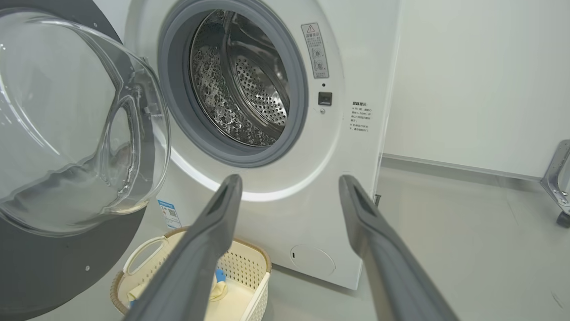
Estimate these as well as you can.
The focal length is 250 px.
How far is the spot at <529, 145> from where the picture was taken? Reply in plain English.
The camera is 0.87 metres from the spot at <529, 145>.
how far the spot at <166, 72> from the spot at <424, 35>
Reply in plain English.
They're about 0.80 metres apart.
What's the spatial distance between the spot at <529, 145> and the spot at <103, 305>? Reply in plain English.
Around 1.41 metres.
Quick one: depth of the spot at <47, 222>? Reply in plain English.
Its depth is about 0.27 metres.
